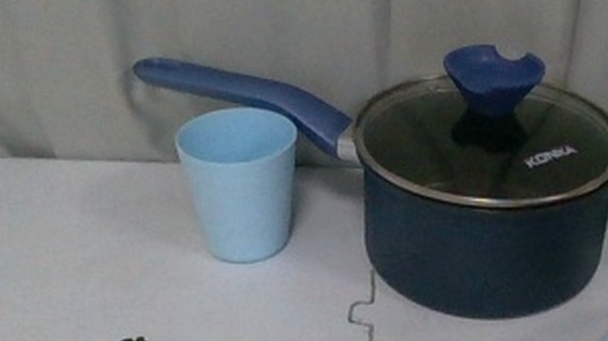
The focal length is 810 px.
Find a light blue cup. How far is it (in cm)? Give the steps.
Position in the image: (236, 220)
Opposite edges: (235, 108), (235, 260)
Apparent span = 260 − 108 = 152 px
Physical span ≈ 10.3 cm
Depth = focal length × physical span / apparent span = 810 × 10.3 / 152 = 54.9 cm
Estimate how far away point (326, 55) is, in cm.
57.8
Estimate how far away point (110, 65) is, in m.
0.59
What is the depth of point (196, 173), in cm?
50.3
